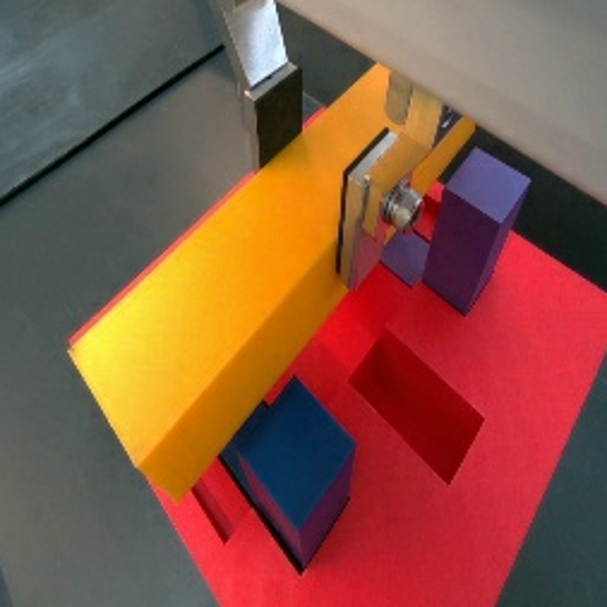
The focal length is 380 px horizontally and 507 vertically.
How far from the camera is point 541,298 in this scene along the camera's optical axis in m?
0.217

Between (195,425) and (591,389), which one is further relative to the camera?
(591,389)

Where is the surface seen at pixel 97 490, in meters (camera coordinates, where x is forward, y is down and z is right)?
(0.234, 0.089, -0.131)

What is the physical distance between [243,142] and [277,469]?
308mm

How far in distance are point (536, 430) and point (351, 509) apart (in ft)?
0.313

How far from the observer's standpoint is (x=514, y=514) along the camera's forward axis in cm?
16.7

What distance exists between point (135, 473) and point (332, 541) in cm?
14.0

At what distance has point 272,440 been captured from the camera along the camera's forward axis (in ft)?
0.430

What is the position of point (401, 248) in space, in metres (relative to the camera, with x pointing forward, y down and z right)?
(0.253, -0.028, 0.066)

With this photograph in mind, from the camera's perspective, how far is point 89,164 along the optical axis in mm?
378

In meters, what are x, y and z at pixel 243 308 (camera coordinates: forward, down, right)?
(0.112, 0.001, -0.018)

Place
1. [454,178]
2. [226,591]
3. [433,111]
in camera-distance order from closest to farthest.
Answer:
[433,111], [226,591], [454,178]

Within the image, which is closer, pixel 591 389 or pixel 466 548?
pixel 466 548

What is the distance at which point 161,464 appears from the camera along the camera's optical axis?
9.9 cm

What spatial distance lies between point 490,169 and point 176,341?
0.163m

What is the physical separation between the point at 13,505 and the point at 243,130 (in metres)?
0.306

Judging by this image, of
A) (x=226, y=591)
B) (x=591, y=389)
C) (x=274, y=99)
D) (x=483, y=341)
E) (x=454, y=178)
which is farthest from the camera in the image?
(x=591, y=389)

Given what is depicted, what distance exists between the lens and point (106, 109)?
1.311 feet

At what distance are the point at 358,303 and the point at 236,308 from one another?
5.30 inches

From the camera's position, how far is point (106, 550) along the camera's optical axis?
0.218 m

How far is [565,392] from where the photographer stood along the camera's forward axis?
0.626 feet

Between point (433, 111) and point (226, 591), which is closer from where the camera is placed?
point (433, 111)

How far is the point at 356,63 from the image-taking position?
0.354 meters
